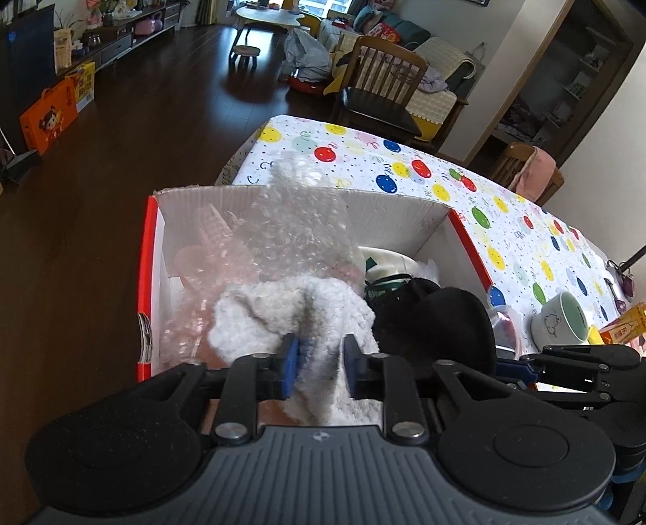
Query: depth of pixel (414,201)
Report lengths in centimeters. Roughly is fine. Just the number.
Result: 28
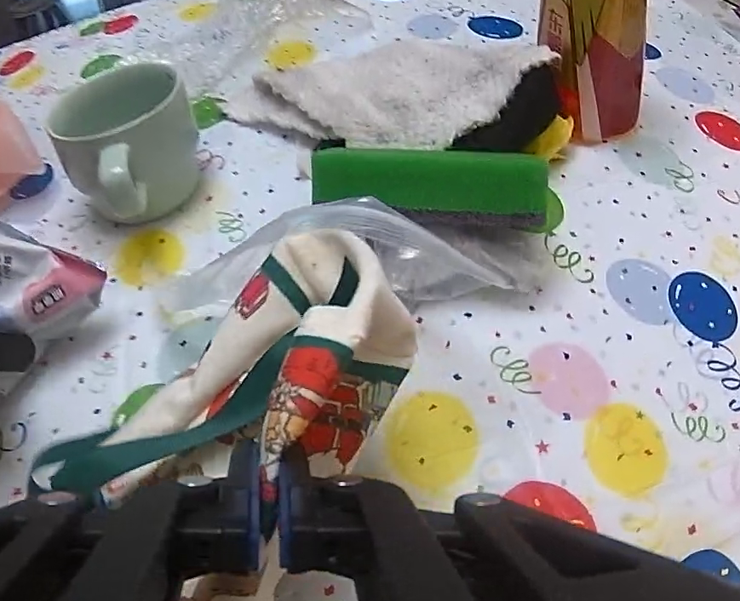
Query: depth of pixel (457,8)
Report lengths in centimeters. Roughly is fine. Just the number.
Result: 55
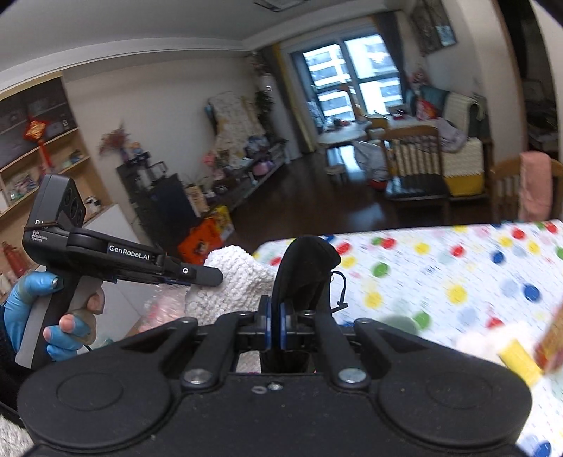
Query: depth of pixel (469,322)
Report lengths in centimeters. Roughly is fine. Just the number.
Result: 36
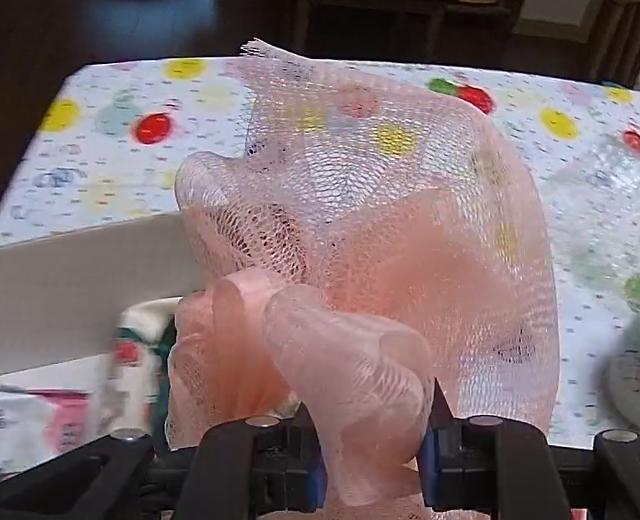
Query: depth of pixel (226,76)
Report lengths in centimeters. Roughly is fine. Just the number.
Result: 59
